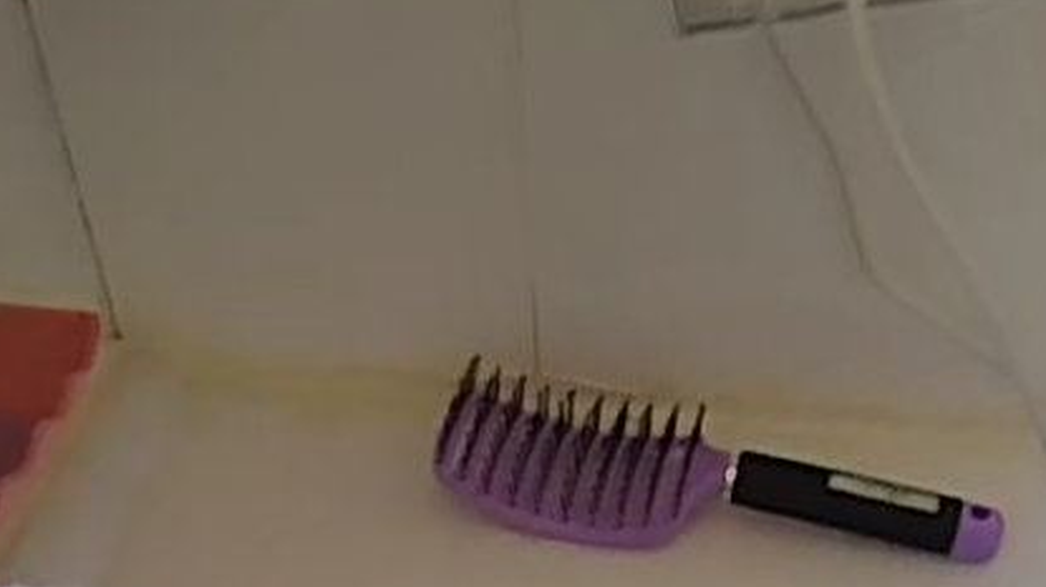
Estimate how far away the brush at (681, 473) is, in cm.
67.1
